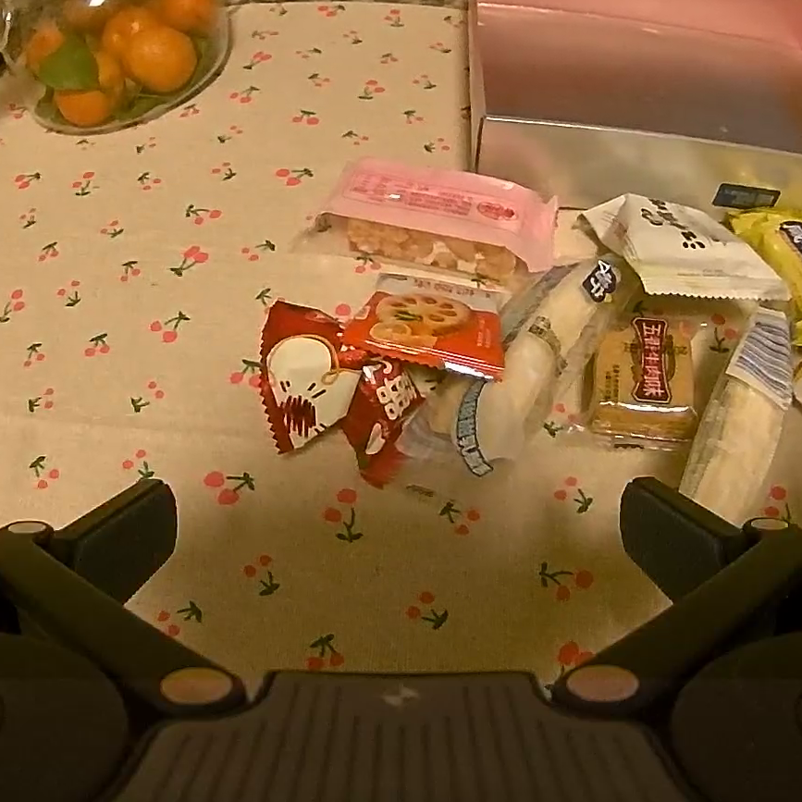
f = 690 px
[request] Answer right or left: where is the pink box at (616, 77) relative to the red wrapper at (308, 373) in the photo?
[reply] right
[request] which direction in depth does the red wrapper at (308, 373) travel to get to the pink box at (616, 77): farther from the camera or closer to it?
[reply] farther
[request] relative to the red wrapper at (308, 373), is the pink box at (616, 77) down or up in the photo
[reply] up
